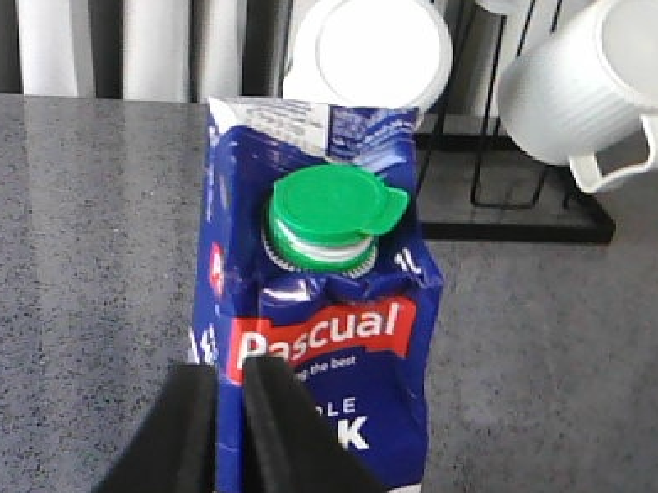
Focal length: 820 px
closer to camera (the spot at pixel (465, 204) vs the spot at pixel (574, 445)):
The spot at pixel (574, 445).
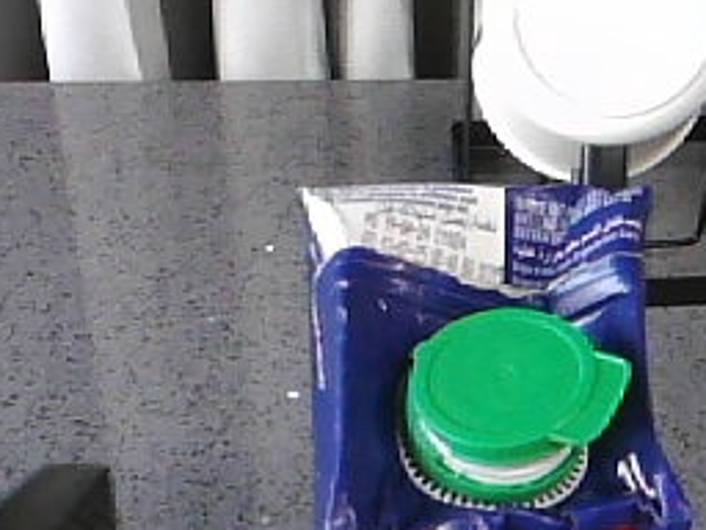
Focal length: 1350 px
closer to camera (the spot at pixel (23, 142) vs the spot at pixel (456, 200)):
The spot at pixel (456, 200).
